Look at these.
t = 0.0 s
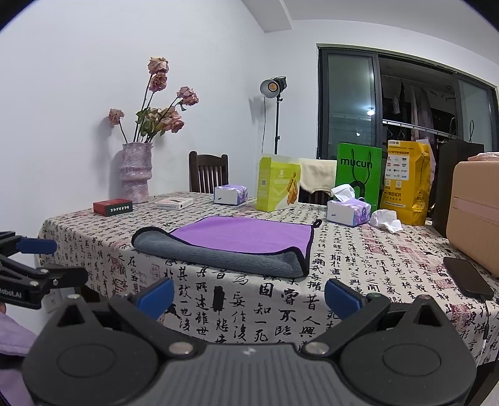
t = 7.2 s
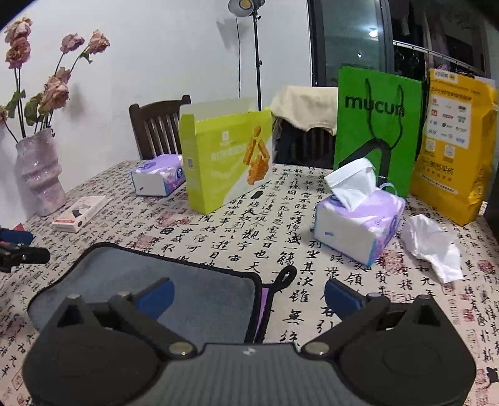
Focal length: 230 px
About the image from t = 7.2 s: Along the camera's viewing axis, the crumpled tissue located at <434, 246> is 0.26 meters out.
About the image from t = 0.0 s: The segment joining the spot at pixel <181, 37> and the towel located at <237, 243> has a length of 1.32 meters.
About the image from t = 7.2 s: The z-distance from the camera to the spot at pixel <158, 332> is 0.06 meters.
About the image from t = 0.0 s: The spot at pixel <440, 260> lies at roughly 0.38 meters from the camera.
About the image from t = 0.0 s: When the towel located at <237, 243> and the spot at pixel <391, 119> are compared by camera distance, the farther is the spot at pixel <391, 119>.
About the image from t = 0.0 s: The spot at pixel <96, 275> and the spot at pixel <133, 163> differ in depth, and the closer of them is the spot at pixel <96, 275>.
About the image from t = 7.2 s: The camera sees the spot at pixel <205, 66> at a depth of 1.25 meters.
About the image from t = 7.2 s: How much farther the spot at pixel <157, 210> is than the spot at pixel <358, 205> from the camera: 0.17 meters.
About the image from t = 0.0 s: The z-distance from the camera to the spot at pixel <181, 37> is 0.99 meters.
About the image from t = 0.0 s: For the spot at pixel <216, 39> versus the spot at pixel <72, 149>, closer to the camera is the spot at pixel <72, 149>.
